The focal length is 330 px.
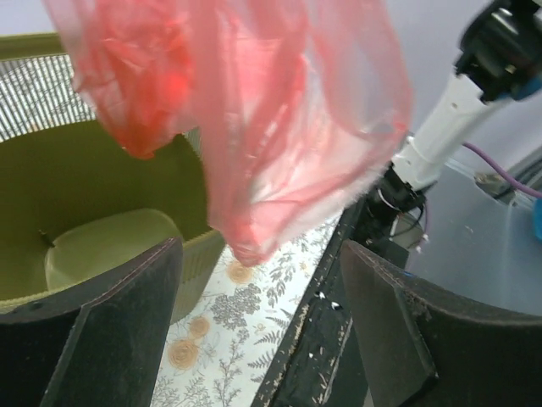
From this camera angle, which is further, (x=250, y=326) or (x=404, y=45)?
(x=404, y=45)

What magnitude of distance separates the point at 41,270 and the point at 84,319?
48.0cm

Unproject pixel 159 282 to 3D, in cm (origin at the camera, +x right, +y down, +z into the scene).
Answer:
(-3.7, 2.7, 11.9)

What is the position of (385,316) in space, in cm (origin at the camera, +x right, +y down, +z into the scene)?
(3.5, 3.2, 9.5)

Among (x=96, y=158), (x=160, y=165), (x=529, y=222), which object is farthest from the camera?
(x=529, y=222)

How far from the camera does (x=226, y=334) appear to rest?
1.580 feet

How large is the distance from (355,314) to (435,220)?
2.179 feet

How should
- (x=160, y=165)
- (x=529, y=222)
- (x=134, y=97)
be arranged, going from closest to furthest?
(x=134, y=97), (x=160, y=165), (x=529, y=222)

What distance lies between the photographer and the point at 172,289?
0.137 metres

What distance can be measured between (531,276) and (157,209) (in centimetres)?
75.8

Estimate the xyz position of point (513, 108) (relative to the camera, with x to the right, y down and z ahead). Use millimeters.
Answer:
(529, -207, 696)

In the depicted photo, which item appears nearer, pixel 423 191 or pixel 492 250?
pixel 423 191

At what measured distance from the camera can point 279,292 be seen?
1.754ft

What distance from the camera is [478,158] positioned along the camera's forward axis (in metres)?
0.804

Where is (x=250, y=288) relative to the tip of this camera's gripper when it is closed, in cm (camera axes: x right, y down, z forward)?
(-2.1, 11.2, 37.7)

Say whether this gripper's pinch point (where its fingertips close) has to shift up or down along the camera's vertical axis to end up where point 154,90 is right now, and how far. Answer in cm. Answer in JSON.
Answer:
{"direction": "up", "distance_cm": 10.4}

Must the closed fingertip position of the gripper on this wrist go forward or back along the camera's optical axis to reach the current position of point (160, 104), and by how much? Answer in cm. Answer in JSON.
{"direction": "forward", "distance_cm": 10.1}

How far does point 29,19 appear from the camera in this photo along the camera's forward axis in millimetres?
658

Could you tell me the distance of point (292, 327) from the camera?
51.2 cm

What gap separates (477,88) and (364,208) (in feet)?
1.058

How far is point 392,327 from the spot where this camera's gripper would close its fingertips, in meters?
0.071

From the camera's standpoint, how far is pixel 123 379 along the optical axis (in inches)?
3.48

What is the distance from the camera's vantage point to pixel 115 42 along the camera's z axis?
0.231m

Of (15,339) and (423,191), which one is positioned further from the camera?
(423,191)

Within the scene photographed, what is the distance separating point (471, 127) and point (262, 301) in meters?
0.379

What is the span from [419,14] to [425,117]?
0.236 metres

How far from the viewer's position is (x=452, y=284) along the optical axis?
624mm
